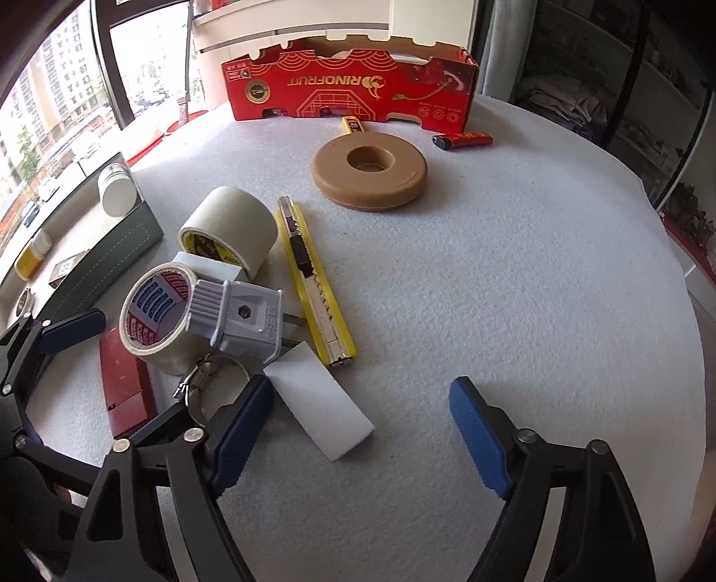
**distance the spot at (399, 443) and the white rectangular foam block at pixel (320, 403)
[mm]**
I get 38mm.

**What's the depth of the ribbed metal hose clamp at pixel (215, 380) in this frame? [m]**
The camera is 0.115m from the ribbed metal hose clamp at pixel (215, 380).

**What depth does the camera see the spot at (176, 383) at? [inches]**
Roughly 4.6in.

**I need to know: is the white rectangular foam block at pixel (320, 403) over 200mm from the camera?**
no

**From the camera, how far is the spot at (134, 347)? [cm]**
That's 9.5cm.

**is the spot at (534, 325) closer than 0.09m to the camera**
no

